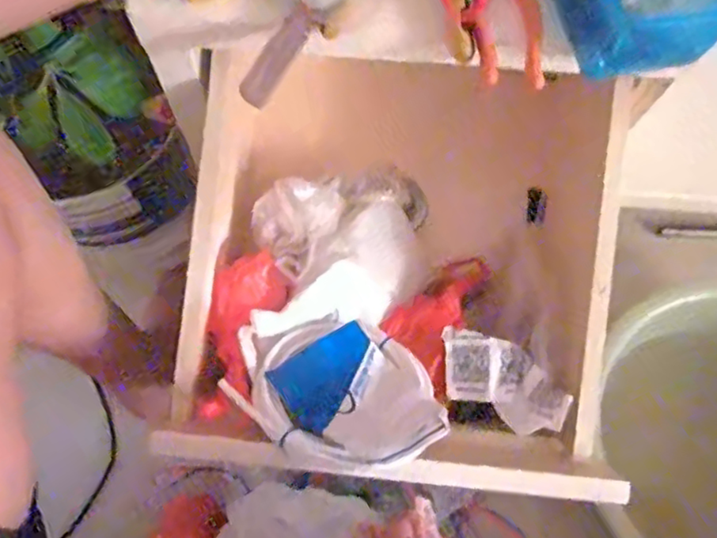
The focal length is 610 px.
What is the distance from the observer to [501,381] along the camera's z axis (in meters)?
0.542

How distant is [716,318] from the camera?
0.709 meters

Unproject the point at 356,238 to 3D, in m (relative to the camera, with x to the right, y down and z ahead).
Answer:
(-0.002, -0.030, 0.603)

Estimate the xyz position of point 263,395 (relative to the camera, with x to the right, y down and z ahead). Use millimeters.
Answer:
(-79, 105, 506)

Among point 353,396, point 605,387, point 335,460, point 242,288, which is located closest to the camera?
point 335,460

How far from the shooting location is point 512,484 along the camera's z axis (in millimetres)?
490

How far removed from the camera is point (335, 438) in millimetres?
476

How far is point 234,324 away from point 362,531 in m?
0.213

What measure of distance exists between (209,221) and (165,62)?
0.140 meters

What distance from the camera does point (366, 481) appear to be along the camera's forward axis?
44.7cm

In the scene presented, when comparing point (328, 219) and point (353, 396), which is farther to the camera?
point (328, 219)

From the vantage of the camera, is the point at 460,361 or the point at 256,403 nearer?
the point at 256,403

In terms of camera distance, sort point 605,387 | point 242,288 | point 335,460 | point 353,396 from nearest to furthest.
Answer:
point 335,460
point 353,396
point 242,288
point 605,387

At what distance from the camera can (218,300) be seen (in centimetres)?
56.2

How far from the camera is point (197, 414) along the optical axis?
0.509 metres

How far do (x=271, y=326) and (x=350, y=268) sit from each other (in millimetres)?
94

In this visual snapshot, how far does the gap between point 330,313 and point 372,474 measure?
0.167 m

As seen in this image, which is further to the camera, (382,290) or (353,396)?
(382,290)

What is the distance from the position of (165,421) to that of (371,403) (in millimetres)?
171

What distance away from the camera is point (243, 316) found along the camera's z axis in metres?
0.551

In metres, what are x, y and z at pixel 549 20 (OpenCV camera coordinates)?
(0.139, -0.180, 0.444)

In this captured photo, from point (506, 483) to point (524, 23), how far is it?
35.4 centimetres

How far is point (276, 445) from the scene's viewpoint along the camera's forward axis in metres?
0.480
